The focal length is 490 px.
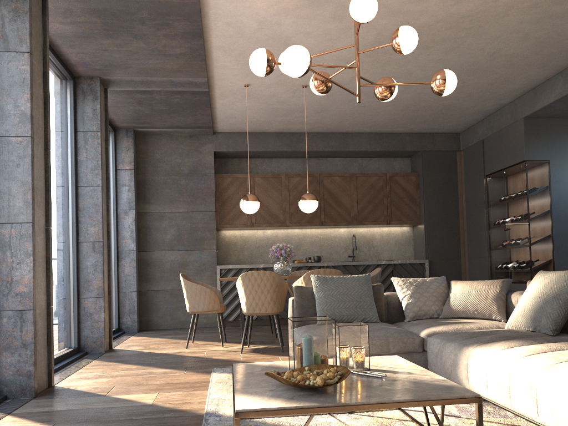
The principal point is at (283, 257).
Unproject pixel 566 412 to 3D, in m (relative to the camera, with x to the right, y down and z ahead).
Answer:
(1.16, 0.64, 2.01)

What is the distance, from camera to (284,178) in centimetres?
794

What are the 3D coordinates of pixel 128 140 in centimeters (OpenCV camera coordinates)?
(-229, -174, 723)

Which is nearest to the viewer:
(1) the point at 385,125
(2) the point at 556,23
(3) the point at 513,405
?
(3) the point at 513,405

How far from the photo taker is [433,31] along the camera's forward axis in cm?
467

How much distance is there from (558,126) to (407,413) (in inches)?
218

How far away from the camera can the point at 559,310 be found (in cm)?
296

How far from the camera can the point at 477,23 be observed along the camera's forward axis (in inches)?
178

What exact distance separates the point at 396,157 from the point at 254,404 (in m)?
7.40

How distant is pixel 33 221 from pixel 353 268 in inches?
207

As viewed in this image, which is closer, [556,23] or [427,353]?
[427,353]

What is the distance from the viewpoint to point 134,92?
19.2 feet

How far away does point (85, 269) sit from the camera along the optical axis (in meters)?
5.26

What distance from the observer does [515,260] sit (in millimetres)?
6748

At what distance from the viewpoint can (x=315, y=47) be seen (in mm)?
4925

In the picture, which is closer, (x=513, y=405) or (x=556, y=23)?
(x=513, y=405)

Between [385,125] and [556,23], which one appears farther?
[385,125]

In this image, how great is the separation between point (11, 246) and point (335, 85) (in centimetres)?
411

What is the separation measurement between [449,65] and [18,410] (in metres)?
5.25

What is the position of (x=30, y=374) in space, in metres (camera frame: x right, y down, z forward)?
(-1.74, 0.80, 3.35)

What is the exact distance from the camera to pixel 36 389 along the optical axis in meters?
3.39

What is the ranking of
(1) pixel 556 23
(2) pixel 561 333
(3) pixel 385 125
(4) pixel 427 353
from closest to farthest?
(2) pixel 561 333 → (4) pixel 427 353 → (1) pixel 556 23 → (3) pixel 385 125

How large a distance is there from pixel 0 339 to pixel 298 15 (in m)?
3.51
